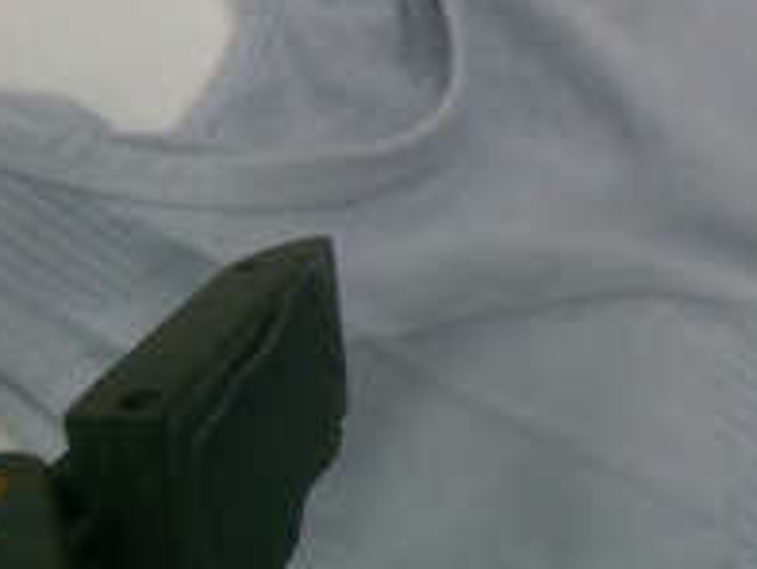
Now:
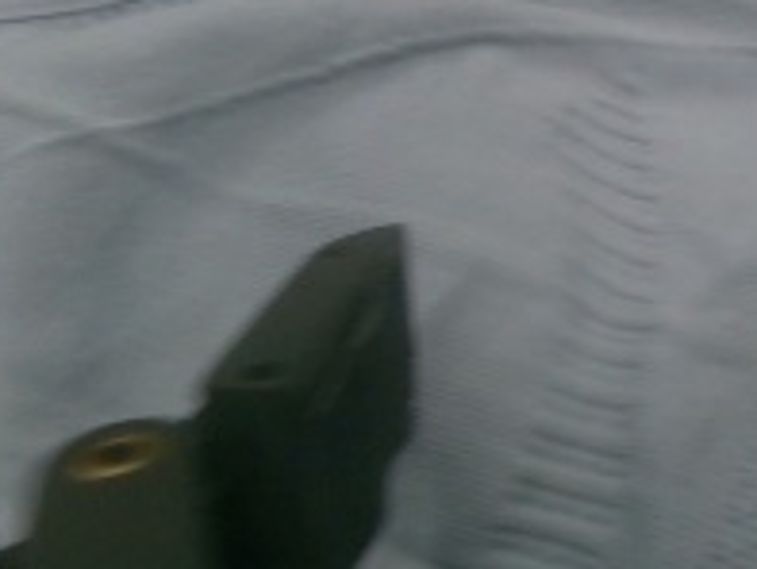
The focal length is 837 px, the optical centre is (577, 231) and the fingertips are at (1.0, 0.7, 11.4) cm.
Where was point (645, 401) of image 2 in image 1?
out of view
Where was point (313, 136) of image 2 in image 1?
[533, 360]
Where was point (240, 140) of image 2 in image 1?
[477, 354]
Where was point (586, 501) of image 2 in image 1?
out of view
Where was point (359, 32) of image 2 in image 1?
[565, 275]
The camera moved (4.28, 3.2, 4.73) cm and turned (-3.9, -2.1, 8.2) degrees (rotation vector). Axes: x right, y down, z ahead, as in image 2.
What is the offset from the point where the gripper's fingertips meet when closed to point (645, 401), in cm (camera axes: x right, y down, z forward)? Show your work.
Same point in image 1: out of view, so can't triangulate
Depth by eye ≈ 11.7 cm
Right of the camera = (x - centre x) × depth / focal length = (645 - 577) × 11.7 / 837 = 1.0 cm
Down from the camera = (y - centre y) × depth / focal length = (401 - 231) × 11.7 / 837 = 2.4 cm
Offset = (right, down, depth) - fingertips = (1.0, 2.4, 11.7) - (1.0, 0.7, 11.4) = (0.0, 1.7, 0.3) cm
Would the fingertips close on that exact spot? maybe
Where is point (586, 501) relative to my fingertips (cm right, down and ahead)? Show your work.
Same point in image 1: out of view, so can't triangulate
Depth by eye ≈ 10.9 cm
Right of the camera = (x - centre x) × depth / focal length = (586 - 577) × 10.9 / 837 = 0.1 cm
Down from the camera = (y - centre y) × depth / focal length = (501 - 231) × 10.9 / 837 = 3.5 cm
Offset = (right, down, depth) - fingertips = (0.1, 3.5, 10.9) - (1.0, 0.7, 11.4) = (-0.9, 2.8, -0.5) cm
Would the fingertips close on that exact spot? no
